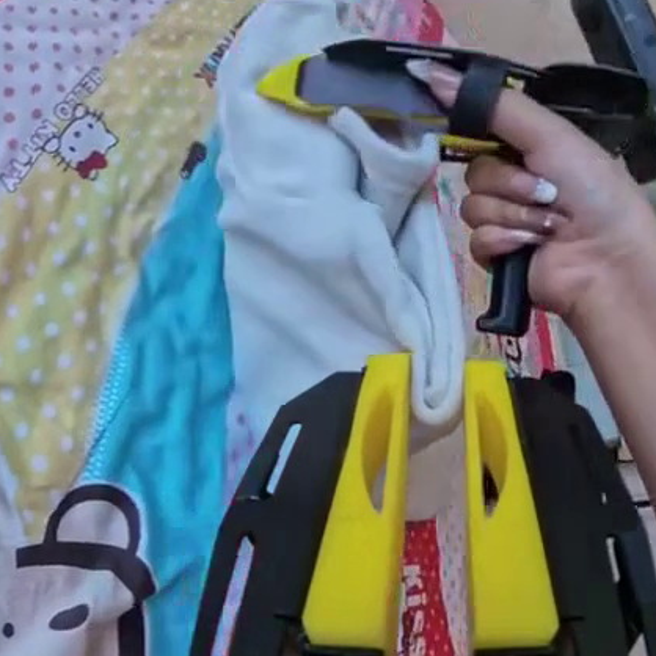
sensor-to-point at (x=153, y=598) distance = 11.1 inches
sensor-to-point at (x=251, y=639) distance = 2.4 inches
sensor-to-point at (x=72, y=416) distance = 11.5 inches
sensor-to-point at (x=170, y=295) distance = 15.2 inches
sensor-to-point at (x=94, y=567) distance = 10.2 inches
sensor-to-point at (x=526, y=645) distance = 2.0 inches
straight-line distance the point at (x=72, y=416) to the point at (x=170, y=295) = 5.3 inches
